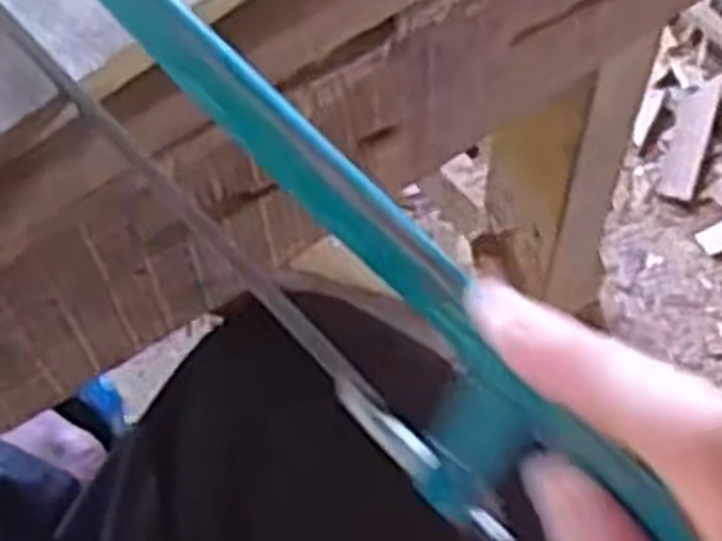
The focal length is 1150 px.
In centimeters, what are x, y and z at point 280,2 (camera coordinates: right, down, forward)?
(-2.9, -9.7, 41.0)

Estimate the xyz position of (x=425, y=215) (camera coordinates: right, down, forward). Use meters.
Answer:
(0.062, -0.054, 1.127)

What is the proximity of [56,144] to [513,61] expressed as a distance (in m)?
0.226

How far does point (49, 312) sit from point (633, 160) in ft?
3.082

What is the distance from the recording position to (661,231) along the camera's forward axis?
3.996 ft

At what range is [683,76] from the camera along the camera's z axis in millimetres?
1296

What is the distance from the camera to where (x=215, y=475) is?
19.80 inches

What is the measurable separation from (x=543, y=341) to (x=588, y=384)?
0.012 m

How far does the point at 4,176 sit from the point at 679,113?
103.3 centimetres

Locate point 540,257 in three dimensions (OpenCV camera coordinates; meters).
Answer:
(0.127, -0.011, 0.835)

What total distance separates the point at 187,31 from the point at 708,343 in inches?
37.76

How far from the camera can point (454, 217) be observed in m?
1.058

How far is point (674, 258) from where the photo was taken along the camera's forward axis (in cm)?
120.2

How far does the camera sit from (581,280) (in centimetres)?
89.0

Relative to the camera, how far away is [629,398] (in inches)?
9.00

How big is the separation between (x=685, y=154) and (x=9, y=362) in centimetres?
96.5

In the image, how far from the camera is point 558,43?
0.531m

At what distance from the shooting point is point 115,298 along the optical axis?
1.464 ft
